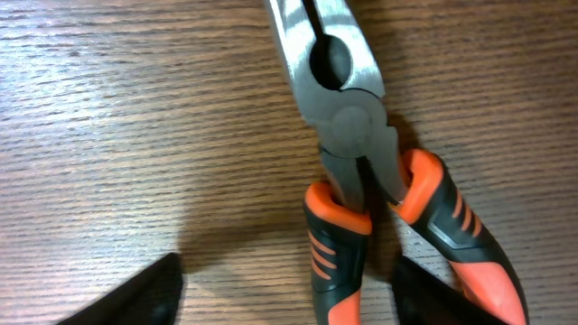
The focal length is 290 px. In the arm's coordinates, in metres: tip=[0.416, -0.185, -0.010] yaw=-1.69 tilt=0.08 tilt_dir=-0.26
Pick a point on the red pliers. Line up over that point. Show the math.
Red pliers: at (334, 76)
Spot straight below the gripper: (285, 262)
Error right in the picture ≈ 0.011 m
Error up in the picture ≈ 0.061 m
Picture right, in the arm's axes = (cos(yaw), sin(yaw)) = (cos(-1.69), sin(-1.69)) = (-0.119, -0.993)
Picture up, in the arm's axes = (-sin(yaw), cos(yaw)) = (0.993, -0.119)
Move = error right × picture right + error up × picture up = 0.011 × (-0.119, -0.993) + 0.061 × (0.993, -0.119) = (0.059, -0.018) m
Goal = tip + move = (0.416, -0.185) + (0.059, -0.018) = (0.475, -0.203) m
Distance to move = √(0.059² + (-0.018)²) = 0.062 m
Lined up to begin with (within 0.02 m)? 0.062 ≥ 0.02, so no
